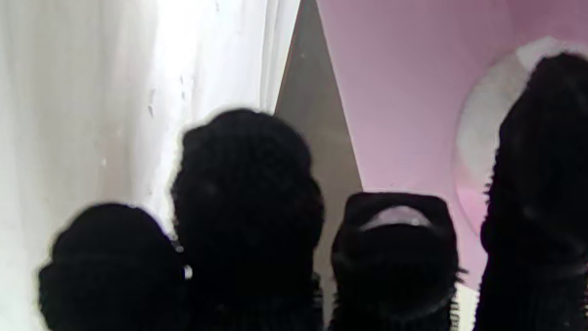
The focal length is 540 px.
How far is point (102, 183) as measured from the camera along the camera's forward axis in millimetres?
246

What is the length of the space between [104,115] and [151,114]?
0.147 ft

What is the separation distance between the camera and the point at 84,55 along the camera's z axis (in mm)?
214

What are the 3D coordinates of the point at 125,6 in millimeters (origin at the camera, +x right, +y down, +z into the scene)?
(-68, -65, 236)

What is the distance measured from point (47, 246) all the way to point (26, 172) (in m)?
0.03

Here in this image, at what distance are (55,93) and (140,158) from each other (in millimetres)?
77

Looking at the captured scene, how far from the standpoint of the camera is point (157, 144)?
29.3 centimetres

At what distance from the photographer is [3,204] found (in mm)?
185

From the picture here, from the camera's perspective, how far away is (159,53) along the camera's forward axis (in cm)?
27.5

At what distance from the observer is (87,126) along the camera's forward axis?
225 mm

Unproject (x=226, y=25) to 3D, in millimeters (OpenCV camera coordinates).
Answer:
(-41, -88, 358)

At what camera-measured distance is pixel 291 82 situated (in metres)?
0.55

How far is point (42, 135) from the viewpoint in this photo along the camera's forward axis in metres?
0.20

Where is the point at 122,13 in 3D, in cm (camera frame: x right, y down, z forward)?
(-6.8, -6.1, 23.4)

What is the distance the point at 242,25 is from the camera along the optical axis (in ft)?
1.28
